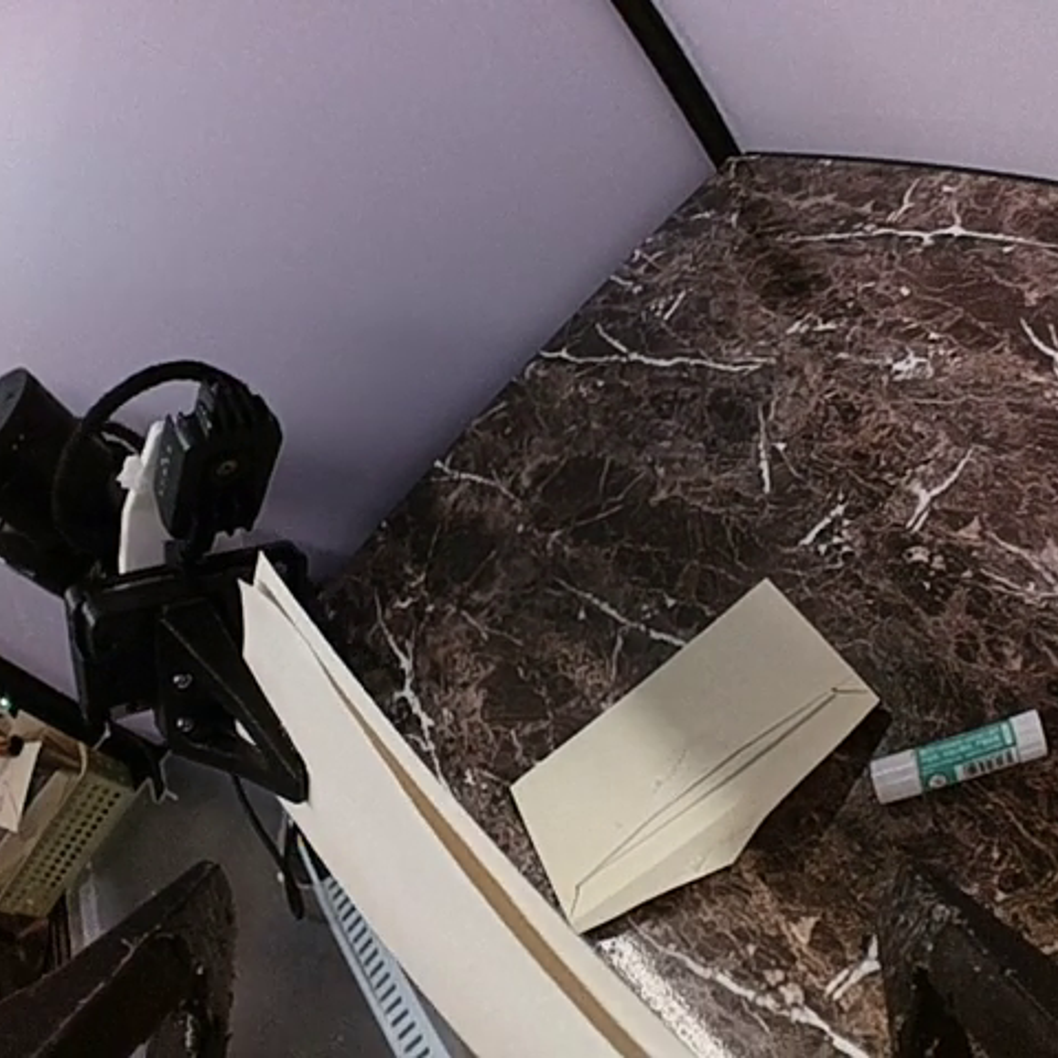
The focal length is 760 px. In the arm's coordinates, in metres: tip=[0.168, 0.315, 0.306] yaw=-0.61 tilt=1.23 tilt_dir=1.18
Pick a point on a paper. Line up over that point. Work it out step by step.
Paper: pixel (660, 792)
Where the gripper would land: (891, 997)
Gap right in the picture ≈ -0.112 m
Gap up in the picture ≈ 0.138 m
Picture right, in the arm's axes = (cos(yaw), sin(yaw)) = (cos(-0.61), sin(-0.61)) = (0.820, -0.573)
Picture up, in the arm's axes = (-sin(yaw), cos(yaw)) = (0.573, 0.820)
Move = gap right × picture right + gap up × picture up = -0.112 × (0.820, -0.573) + 0.138 × (0.573, 0.820) = (-0.013, 0.177) m
New position = tip + move = (0.168, 0.315) + (-0.013, 0.177) = (0.155, 0.492) m
Distance to move = √((-0.013)² + 0.177²) = 0.177 m
Lined up before the move (within 0.02 m)? 0.177 ≥ 0.02, so no
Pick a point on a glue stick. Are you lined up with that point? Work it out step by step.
Glue stick: pixel (995, 748)
Where the gripper would land: (891, 997)
Gap right in the picture ≈ 0.074 m
Gap up in the picture ≈ 0.102 m
Picture right, in the arm's axes = (cos(yaw), sin(yaw)) = (cos(-0.61), sin(-0.61)) = (0.820, -0.573)
Picture up, in the arm's axes = (-sin(yaw), cos(yaw)) = (0.573, 0.820)
Move = gap right × picture right + gap up × picture up = 0.074 × (0.820, -0.573) + 0.102 × (0.573, 0.820) = (0.119, 0.041) m
New position = tip + move = (0.168, 0.315) + (0.119, 0.041) = (0.287, 0.356) m
Distance to move = √(0.119² + 0.041²) = 0.126 m
Lined up (within 0.02 m)? 0.126 ≥ 0.02, so no
